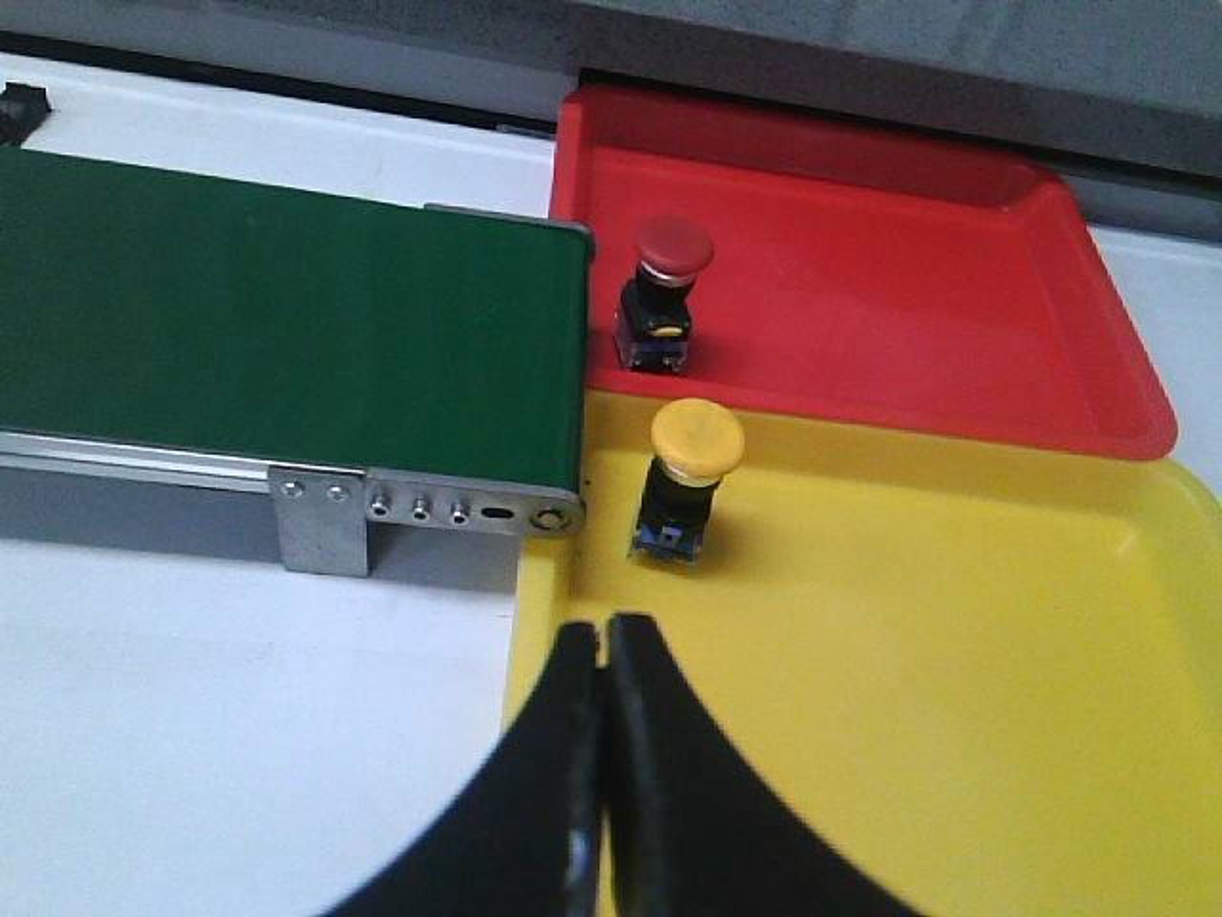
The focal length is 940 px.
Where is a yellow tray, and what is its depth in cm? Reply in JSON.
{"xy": [951, 640], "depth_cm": 41.0}
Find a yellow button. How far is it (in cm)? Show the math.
Location: (697, 434)
Edge pixels: (652, 438), (743, 438)
Size in pixels = 743 − 652 = 91 px
True size ≈ 3.6 cm
Distance from the camera = focal length × true size / size in pixels = 940 × 3.6 / 91 = 37.2 cm
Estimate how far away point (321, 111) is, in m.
0.579
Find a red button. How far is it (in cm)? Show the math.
Location: (673, 243)
Edge pixels: (636, 245), (713, 245)
Size in pixels = 713 − 636 = 77 px
True size ≈ 3.5 cm
Distance from the camera = focal length × true size / size in pixels = 940 × 3.5 / 77 = 42.7 cm
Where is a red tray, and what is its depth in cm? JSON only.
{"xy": [898, 281], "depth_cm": 56.3}
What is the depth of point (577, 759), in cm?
8.3
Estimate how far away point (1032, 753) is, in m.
0.381
